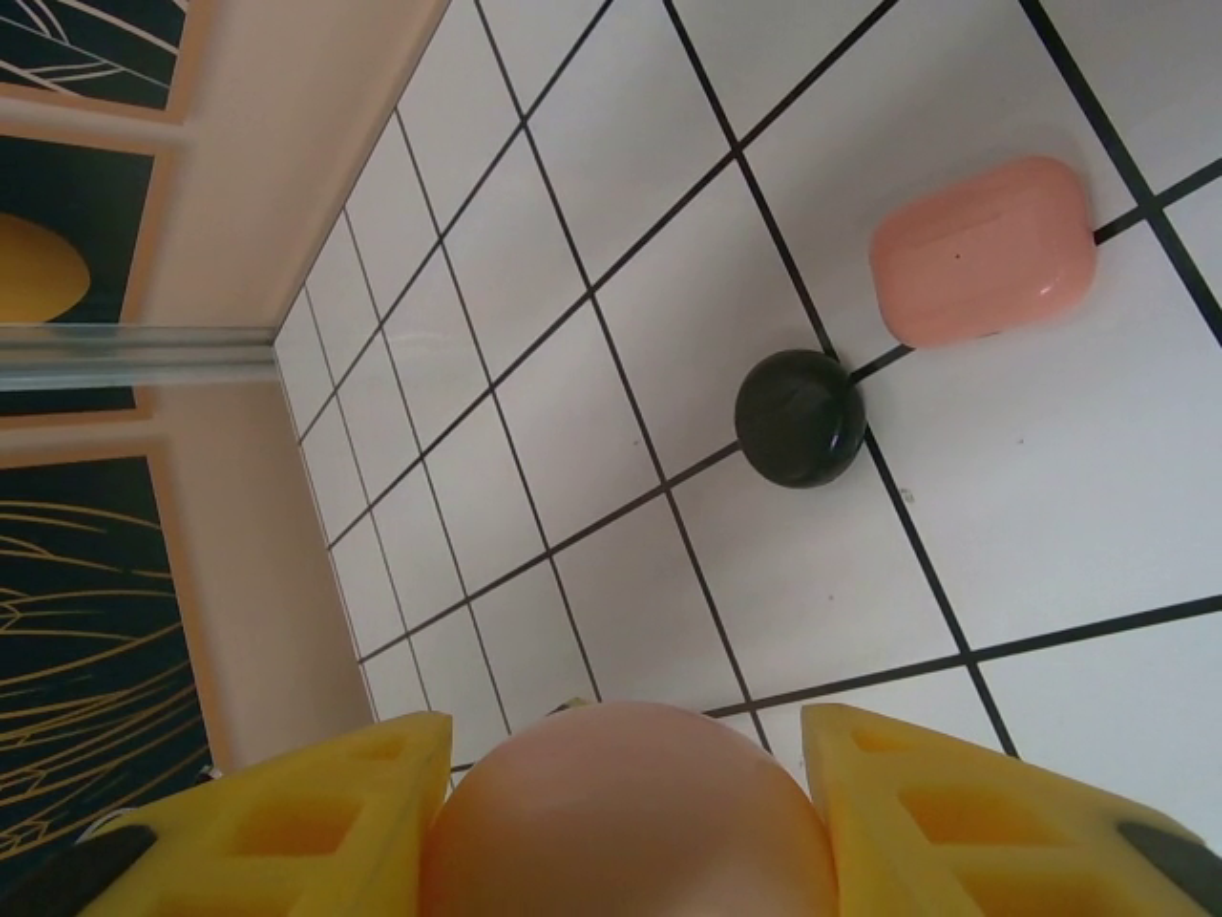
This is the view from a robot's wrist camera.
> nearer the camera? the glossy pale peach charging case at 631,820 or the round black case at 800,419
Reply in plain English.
Going with the glossy pale peach charging case.
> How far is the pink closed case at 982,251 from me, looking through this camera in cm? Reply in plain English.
Estimated at 20.7cm.
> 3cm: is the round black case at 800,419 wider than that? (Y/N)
Y.
